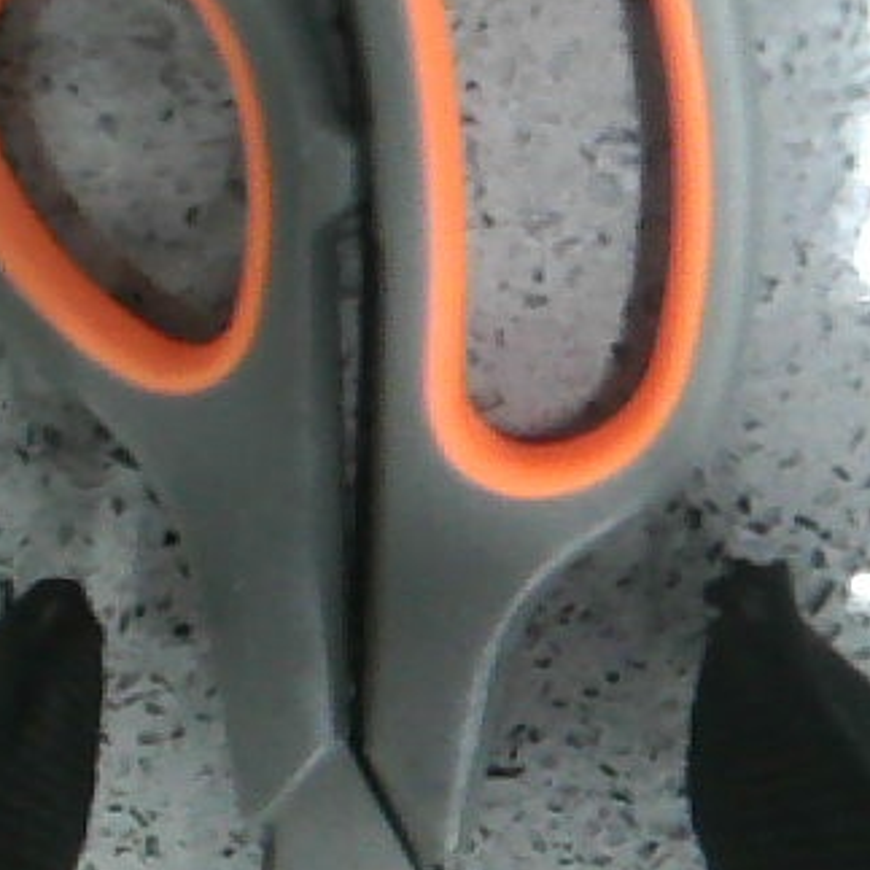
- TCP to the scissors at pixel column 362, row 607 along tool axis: 1.2 cm
